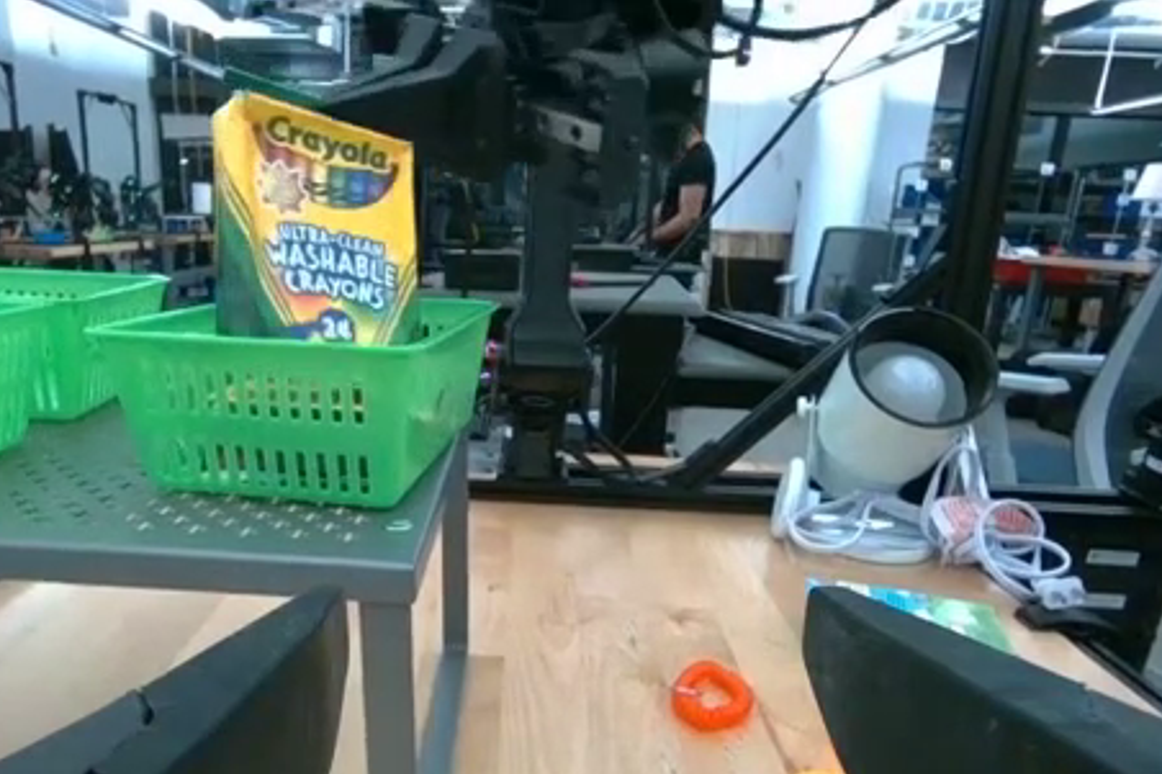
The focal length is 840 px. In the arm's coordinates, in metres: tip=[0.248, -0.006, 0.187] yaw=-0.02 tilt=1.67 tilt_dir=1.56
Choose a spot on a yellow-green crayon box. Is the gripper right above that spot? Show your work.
Yellow-green crayon box: pixel (317, 214)
Where the gripper would land: below the image
Gap right in the image ≈ -0.082 m
Gap up in the image ≈ 0.217 m
Image right, in the arm's axes = (cos(yaw), sin(yaw)) = (cos(-0.02), sin(-0.02)) = (1.000, -0.020)
Image up, in the arm's axes = (-sin(yaw), cos(yaw)) = (0.020, 1.000)
Move = gap right × image right + gap up × image up = -0.082 × (1.000, -0.020) + 0.217 × (0.020, 1.000) = (-0.078, 0.219) m
Target = tip + move = (0.248, -0.006) + (-0.078, 0.219) = (0.170, 0.213) m
Length of the move = √((-0.078)² + 0.219²) = 0.232 m
Lined up (within 0.02 m)? 0.232 ≥ 0.02, so no
